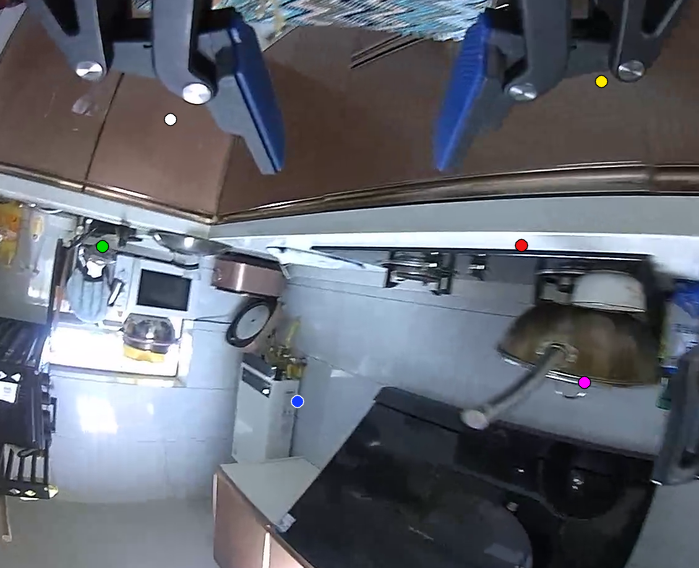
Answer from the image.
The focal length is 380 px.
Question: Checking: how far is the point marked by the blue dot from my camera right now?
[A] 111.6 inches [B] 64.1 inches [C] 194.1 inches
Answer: B

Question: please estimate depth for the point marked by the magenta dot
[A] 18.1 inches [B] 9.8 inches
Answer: A

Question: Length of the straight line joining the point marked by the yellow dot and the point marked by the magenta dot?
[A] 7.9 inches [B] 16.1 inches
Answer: B

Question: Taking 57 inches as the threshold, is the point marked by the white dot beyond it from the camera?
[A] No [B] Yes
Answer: A

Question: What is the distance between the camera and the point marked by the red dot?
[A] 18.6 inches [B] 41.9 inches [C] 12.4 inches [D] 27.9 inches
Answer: A

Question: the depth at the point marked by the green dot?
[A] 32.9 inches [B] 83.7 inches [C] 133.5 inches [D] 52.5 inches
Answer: D

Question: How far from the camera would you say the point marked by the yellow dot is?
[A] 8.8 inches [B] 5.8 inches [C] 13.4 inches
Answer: C

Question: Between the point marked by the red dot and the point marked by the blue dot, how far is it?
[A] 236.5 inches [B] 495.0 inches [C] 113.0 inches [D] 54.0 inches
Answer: D

